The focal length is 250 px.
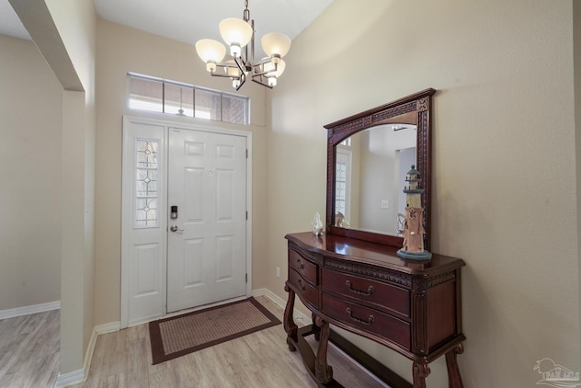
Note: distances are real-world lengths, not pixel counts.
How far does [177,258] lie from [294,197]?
4.88 ft

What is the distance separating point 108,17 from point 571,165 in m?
3.65

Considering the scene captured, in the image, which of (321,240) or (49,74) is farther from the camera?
(49,74)

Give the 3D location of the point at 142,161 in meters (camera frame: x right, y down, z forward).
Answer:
(-1.57, -0.35, 2.64)

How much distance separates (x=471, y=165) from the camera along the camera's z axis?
1328 mm

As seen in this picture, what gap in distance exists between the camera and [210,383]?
1.76 m

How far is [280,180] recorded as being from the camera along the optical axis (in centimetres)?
303

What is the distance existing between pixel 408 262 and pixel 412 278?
0.13 metres

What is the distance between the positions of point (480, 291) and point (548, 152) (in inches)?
28.8

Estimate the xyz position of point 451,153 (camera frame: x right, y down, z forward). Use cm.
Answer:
(92, -23, 141)

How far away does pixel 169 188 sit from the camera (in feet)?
9.00

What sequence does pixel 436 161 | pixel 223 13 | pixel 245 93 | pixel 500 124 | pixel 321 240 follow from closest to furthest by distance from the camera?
pixel 500 124 → pixel 436 161 → pixel 321 240 → pixel 223 13 → pixel 245 93

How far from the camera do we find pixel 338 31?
2218 millimetres

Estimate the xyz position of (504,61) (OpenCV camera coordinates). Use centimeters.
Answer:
(105, -65, 121)

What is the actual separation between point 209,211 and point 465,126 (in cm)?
260

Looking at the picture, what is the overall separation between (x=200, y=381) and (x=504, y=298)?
1971 mm

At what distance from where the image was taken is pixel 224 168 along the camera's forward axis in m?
3.07

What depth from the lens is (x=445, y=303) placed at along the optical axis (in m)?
1.26

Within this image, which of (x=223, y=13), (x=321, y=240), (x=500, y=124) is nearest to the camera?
(x=500, y=124)

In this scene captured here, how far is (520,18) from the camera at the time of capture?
1158 mm

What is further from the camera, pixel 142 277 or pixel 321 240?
pixel 142 277

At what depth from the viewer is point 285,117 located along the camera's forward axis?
2.96 m
